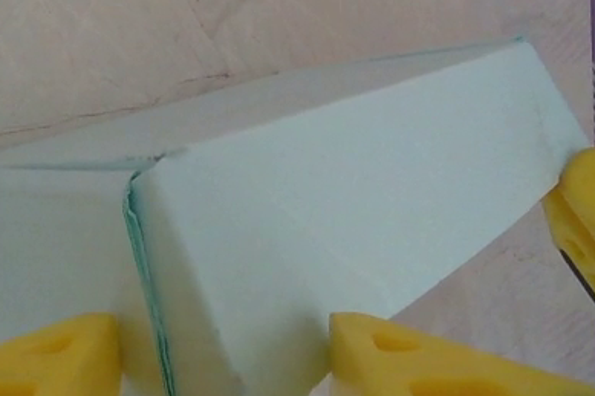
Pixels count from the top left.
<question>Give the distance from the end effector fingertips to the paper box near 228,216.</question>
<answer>2.1 centimeters</answer>
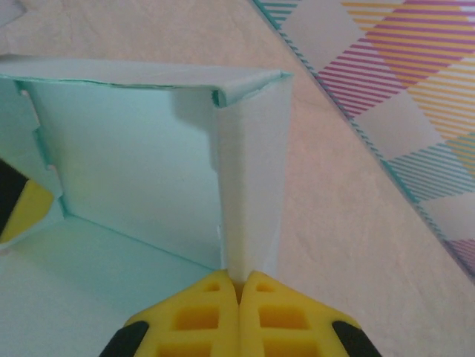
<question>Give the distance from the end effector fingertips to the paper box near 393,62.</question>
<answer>37.7 centimeters</answer>
